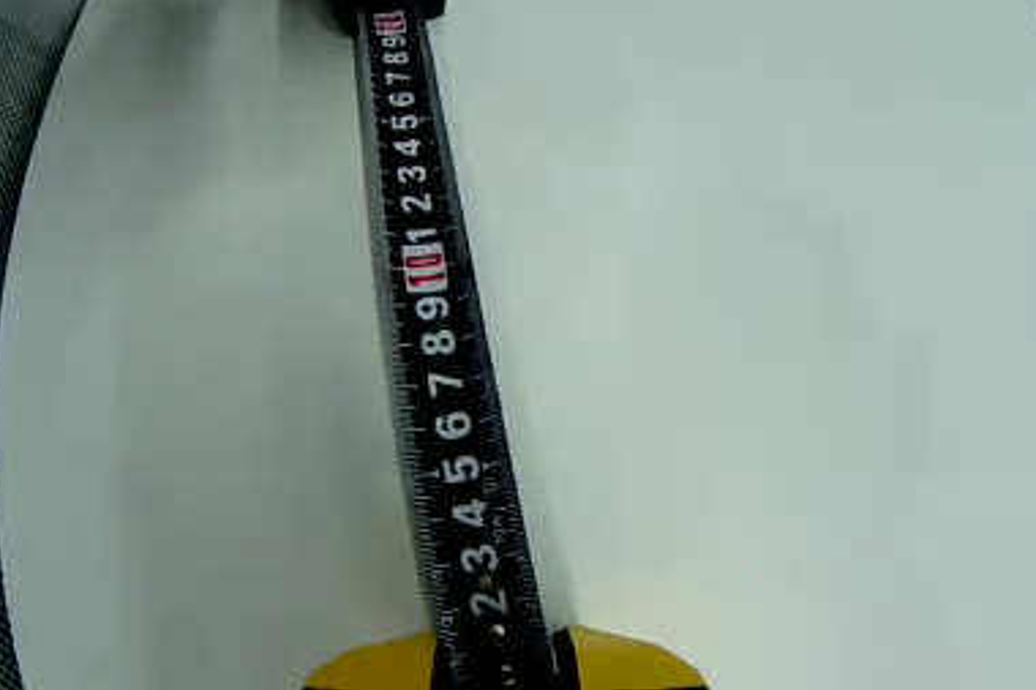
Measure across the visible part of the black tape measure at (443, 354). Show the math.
Actual span ~ 2.3 cm
Edge pixels: (390, 366), (486, 346)
Apparent span = sqrt((486 - 390)**2 + (366 - 346)**2) = 98 px
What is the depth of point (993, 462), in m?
0.129
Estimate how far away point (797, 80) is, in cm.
16.9
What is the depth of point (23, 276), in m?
0.164
